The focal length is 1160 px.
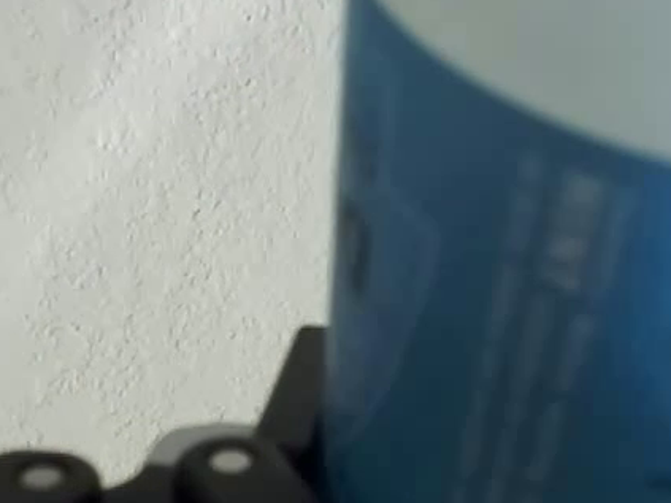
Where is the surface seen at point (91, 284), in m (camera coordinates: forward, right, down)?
(0.510, -0.108, 0.015)

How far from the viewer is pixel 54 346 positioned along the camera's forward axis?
0.523m

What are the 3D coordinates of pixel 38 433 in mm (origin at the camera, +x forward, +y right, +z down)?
(545, -140, 86)

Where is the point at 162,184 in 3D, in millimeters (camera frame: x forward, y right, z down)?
(491, -74, -28)

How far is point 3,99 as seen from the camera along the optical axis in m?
0.463

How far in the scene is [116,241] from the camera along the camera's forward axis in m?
0.502

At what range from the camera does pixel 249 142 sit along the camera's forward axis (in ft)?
1.599

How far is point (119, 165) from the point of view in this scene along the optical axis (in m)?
0.484

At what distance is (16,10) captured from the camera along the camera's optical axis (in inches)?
17.58

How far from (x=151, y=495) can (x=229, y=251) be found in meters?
0.392

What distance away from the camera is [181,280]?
0.515 m

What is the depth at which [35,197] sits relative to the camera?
1.596 ft

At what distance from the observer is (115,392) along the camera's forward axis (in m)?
0.539
